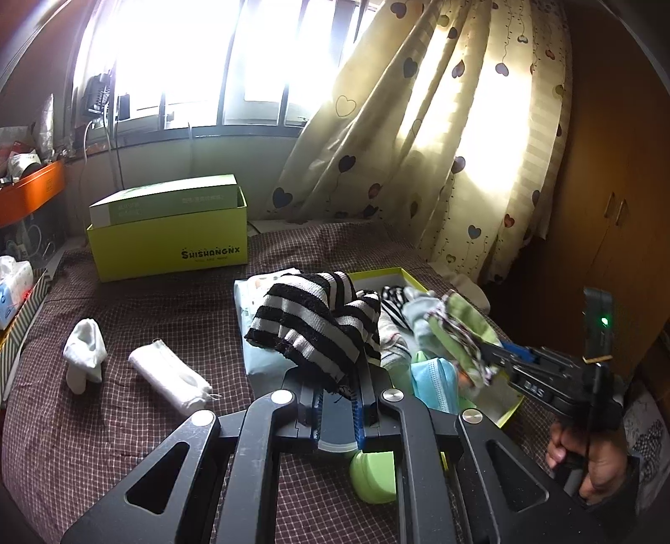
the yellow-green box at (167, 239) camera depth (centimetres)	32.5
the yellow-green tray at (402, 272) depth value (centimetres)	41.6
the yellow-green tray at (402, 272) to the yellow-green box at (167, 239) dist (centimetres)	37.8
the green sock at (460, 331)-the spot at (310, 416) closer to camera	spot at (310, 416)
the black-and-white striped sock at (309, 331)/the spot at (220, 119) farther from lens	spot at (220, 119)
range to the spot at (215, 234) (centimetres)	35.8
